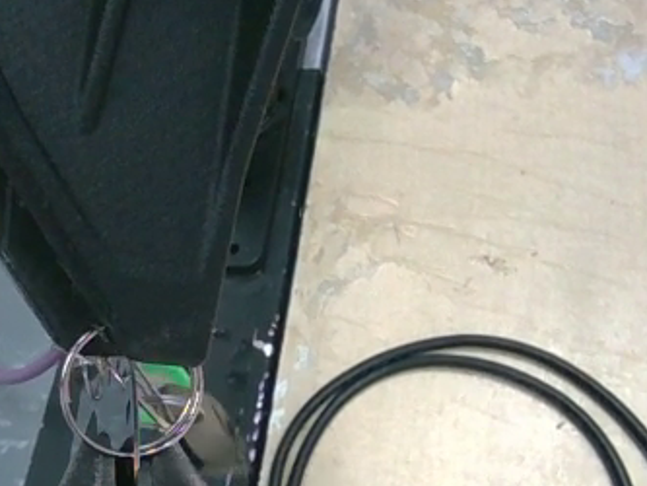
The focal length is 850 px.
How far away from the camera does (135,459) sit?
11.9 cm

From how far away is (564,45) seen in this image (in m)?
0.467

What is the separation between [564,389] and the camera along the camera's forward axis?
375mm

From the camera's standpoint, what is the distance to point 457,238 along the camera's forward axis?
420 millimetres

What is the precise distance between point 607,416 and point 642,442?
0.051 ft

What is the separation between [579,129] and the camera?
1.441ft

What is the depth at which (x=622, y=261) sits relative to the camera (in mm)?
401

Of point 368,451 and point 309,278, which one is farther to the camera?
point 309,278

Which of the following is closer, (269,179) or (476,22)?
(269,179)

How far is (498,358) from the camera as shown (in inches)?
15.26

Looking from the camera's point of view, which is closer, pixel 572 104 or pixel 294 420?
pixel 294 420

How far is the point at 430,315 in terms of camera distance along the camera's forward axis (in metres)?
0.402

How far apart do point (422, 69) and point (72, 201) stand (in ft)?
1.292

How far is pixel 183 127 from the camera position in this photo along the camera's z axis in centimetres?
11.1

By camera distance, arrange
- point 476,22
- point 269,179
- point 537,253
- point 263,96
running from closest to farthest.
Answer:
point 263,96 → point 537,253 → point 269,179 → point 476,22

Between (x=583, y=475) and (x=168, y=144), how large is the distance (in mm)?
294

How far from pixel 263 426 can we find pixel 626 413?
148 millimetres

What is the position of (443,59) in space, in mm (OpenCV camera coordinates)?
(61, -97, 478)

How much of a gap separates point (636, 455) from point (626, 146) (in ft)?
0.486

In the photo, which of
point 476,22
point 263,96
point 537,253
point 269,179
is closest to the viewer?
point 263,96

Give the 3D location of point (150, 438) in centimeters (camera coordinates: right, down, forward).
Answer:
(-2.7, 3.1, 12.9)

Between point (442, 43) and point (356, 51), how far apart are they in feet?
0.150

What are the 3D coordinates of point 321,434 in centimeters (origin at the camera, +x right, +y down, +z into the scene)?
(-0.2, 8.5, 38.0)
